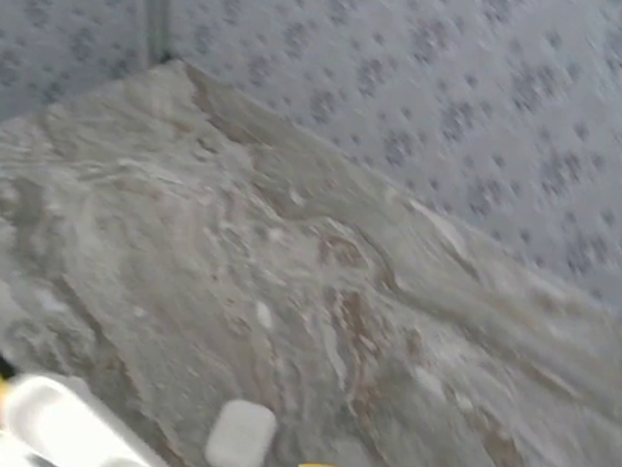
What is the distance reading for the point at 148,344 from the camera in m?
0.50

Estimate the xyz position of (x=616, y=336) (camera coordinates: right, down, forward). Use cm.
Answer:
(28.9, 10.0, 59.0)

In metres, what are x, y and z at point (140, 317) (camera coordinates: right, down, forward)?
(-0.153, 0.075, 0.519)

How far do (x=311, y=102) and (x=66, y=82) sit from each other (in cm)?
36.0

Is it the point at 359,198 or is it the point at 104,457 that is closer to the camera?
the point at 104,457

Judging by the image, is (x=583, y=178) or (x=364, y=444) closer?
(x=364, y=444)

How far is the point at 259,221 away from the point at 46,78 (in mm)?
411

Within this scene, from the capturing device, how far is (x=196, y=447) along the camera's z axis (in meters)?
0.43

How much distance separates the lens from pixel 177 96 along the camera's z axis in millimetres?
811

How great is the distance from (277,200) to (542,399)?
0.33 m

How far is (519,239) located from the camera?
0.66m

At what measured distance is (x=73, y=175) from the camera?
25.79 inches

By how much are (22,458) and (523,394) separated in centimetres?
46.4

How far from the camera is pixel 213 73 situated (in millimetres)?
881

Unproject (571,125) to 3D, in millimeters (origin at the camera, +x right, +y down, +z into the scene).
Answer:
(238, -99, 581)

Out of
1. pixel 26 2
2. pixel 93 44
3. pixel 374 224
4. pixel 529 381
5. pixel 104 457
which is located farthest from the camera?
pixel 93 44

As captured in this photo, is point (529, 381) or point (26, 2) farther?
point (26, 2)

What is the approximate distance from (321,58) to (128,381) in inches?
18.05

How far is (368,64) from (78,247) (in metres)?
0.38

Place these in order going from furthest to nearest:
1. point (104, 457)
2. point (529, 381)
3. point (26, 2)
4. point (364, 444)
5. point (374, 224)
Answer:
1. point (26, 2)
2. point (374, 224)
3. point (529, 381)
4. point (364, 444)
5. point (104, 457)

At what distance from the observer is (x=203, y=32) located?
2.828 feet

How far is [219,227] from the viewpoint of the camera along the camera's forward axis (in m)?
0.62

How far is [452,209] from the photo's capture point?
0.70 metres
